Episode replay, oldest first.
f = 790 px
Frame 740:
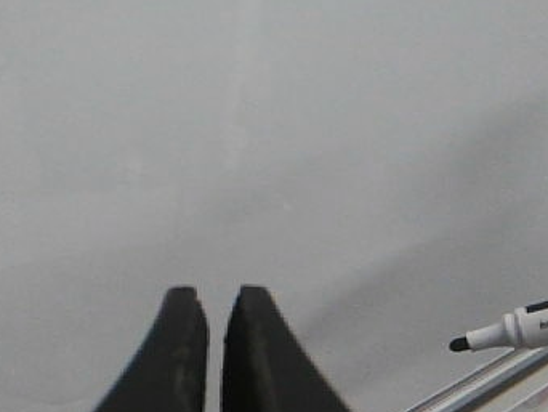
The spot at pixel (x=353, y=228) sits 0.347 meters from the camera.
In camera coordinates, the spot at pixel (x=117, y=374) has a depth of 0.290 meters.
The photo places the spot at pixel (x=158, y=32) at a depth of 0.232 meters.
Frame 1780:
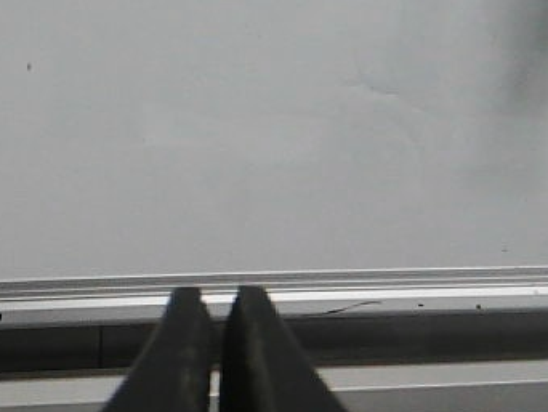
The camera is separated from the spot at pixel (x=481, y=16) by 0.277 meters.
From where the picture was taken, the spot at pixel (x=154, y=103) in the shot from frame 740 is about 0.243 meters away.
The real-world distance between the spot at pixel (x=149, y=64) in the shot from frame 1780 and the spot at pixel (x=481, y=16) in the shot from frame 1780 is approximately 0.117 meters.
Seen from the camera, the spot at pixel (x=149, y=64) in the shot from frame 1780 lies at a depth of 0.264 meters.
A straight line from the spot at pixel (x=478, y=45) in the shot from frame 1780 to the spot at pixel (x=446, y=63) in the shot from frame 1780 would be 0.013 meters long.
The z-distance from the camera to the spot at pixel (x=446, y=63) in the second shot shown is 0.283 meters.
